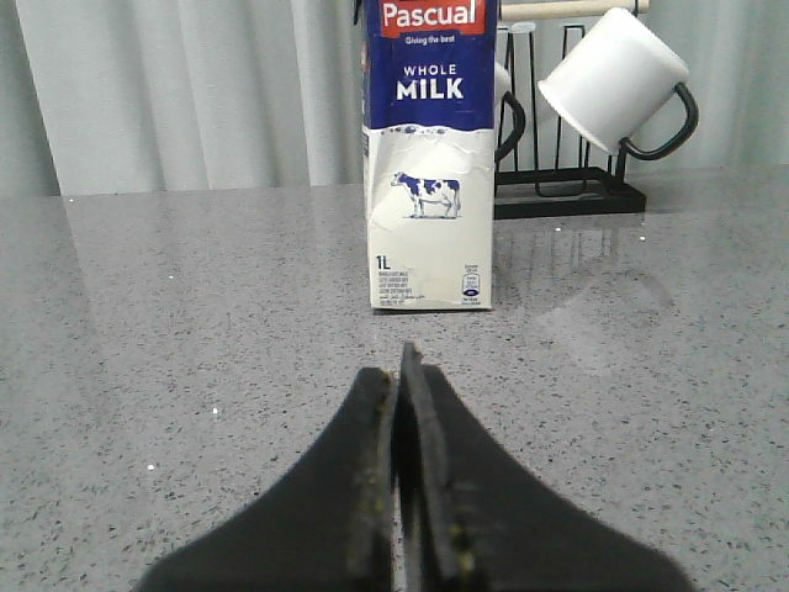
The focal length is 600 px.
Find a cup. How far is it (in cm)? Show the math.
Position in the image: (618, 77)
Edge pixels: (576, 44), (680, 144)
Size in pixels = √((680 − 576)² + (144 − 44)²) = 144 px
Physical size ≈ 11.8 cm
Depth = focal length × physical size ÷ size in pixels = 600 × 11.8 ÷ 144 = 49.2 cm
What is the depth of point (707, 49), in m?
0.671
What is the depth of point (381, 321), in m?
0.372
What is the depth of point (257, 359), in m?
0.336
